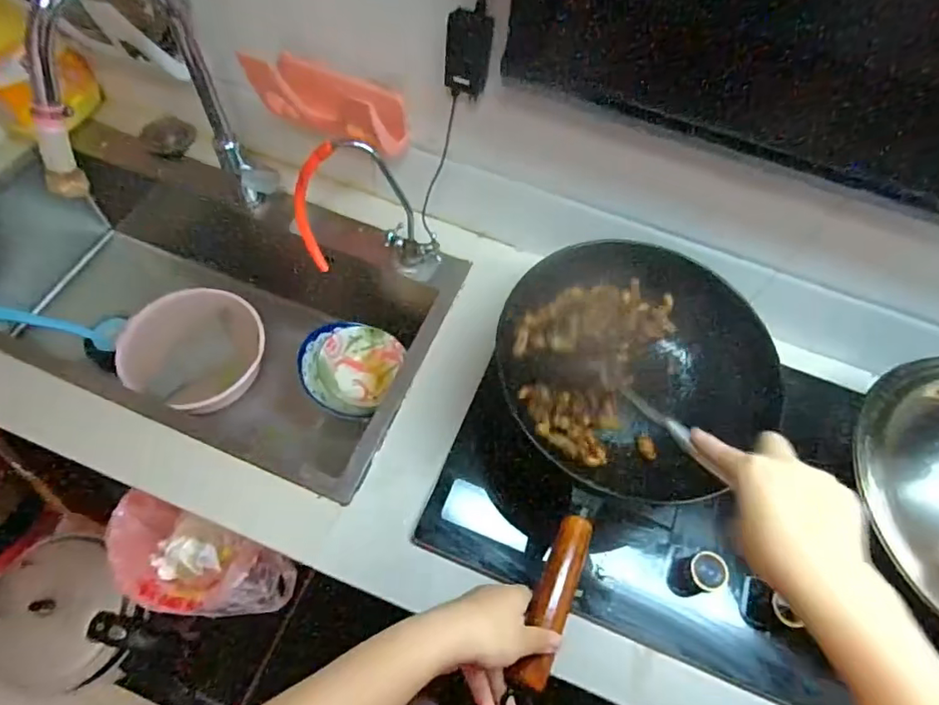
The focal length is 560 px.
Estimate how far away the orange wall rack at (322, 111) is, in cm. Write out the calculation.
Endpoints: (240, 65), (408, 125)
True span ≈ 24.6 cm
Apparent span = √((408 - 240)² + (125 - 65)²) = 178 px
Depth = focal length · true span / apparent span = 560 · 24.6 / 178 = 77.4 cm
